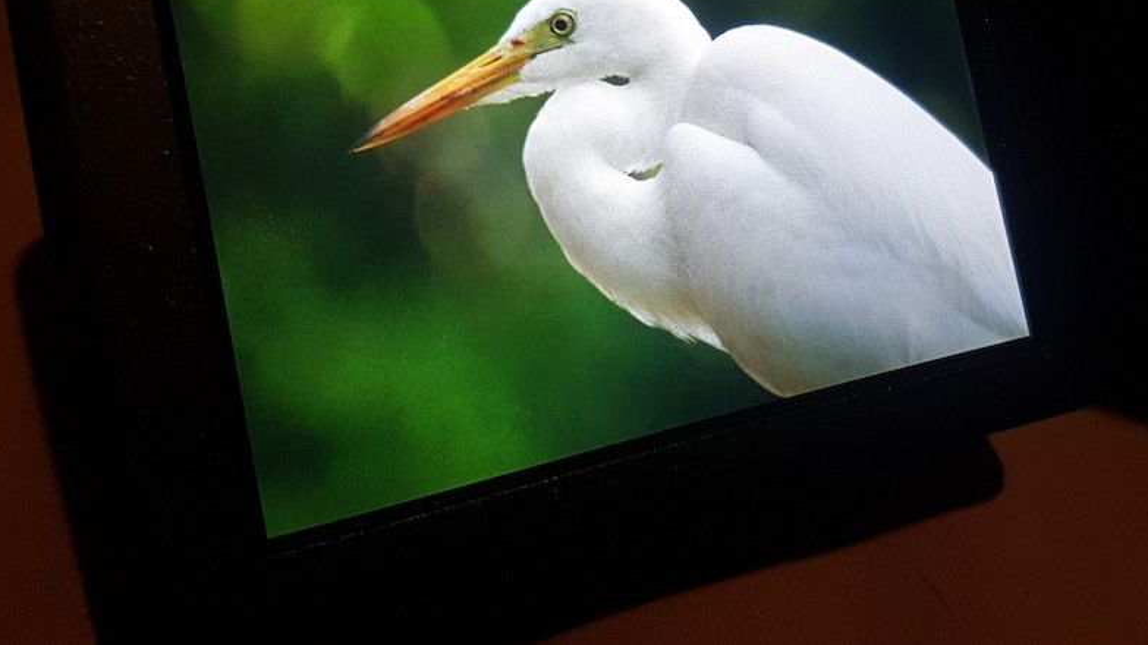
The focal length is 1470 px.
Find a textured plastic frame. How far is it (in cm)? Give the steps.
Position in the image: (163, 279)
Endpoints: (40, 252), (1051, 182)
Apparent size = √((1051 - 40)² + (252 - 182)²) = 1013 px
Physical size ≈ 7.4 cm
Depth = focal length · physical size / apparent size = 1470 · 7.4 / 1013 = 10.7 cm
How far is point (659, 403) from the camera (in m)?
0.113
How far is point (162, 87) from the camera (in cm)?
10.4
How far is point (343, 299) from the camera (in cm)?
10.8
